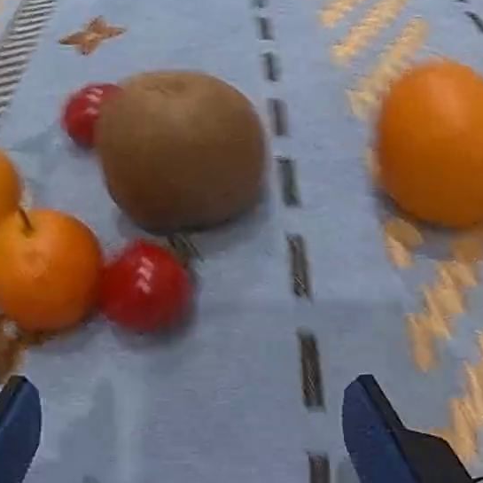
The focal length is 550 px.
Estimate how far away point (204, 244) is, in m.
0.199
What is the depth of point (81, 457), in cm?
15.6
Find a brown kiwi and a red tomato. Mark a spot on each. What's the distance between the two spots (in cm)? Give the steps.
Brown kiwi: pixel (180, 142), depth ≈ 16.8 cm
Red tomato: pixel (145, 290), depth ≈ 16.5 cm
Difference across the image ≈ 4.7 cm
Depth difference = 16.8 − 16.5 = 0.3 cm
Distance = √(difference across the image² + depth difference²) = √(4.7² + 0.3²) = 4.7 cm
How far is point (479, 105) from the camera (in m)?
0.149
